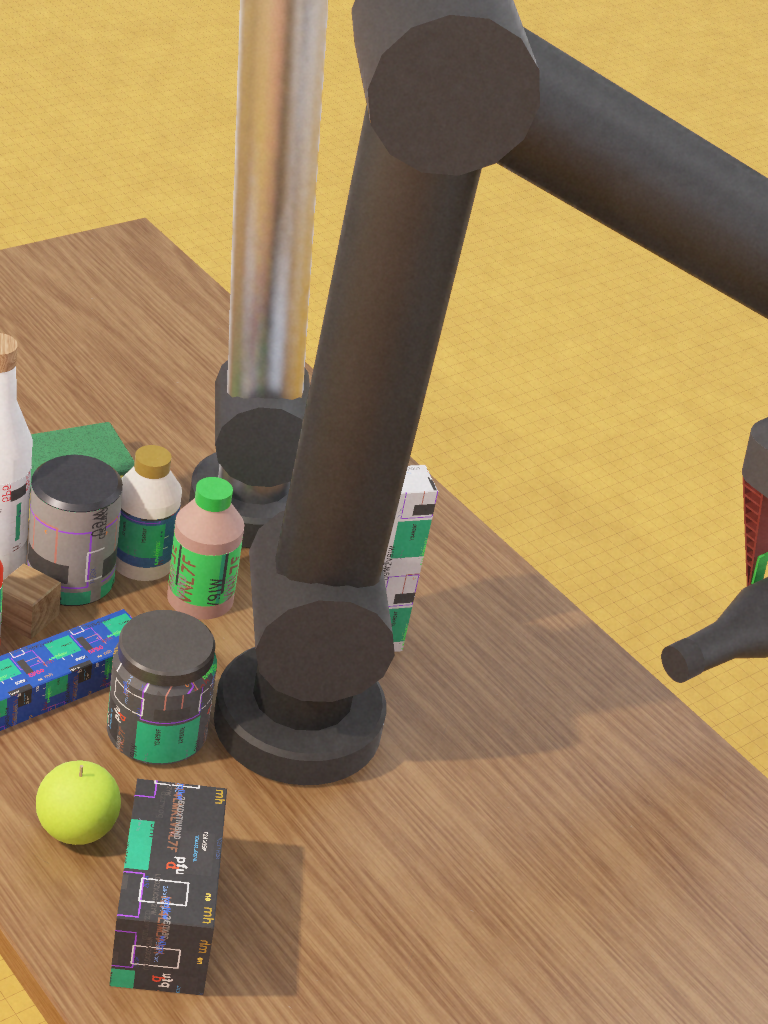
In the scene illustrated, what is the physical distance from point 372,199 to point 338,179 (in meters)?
2.65

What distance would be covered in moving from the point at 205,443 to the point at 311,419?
495mm

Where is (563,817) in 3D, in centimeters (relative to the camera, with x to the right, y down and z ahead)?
(14.1, 24.0, 144.3)

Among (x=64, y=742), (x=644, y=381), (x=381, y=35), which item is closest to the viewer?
(x=381, y=35)

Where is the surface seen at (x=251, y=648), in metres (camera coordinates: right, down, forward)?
(-0.107, 0.111, 1.489)

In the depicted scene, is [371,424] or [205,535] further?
[205,535]

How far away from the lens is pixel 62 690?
1.44 metres

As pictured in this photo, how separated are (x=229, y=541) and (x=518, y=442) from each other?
165.9 cm

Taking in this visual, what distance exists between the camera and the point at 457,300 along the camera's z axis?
3456 mm

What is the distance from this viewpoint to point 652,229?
1.17 m

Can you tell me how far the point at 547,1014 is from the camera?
1.29m

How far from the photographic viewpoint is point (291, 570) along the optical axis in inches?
52.69

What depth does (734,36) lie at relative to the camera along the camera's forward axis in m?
4.68

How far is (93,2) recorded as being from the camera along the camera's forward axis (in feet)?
13.88

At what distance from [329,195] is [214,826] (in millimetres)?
2560

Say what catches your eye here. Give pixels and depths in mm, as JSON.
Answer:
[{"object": "box", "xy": [169, 888], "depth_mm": 1233}, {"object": "block", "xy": [29, 601], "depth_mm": 1483}]

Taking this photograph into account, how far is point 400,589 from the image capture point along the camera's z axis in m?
1.51

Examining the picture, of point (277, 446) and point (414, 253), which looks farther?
point (277, 446)
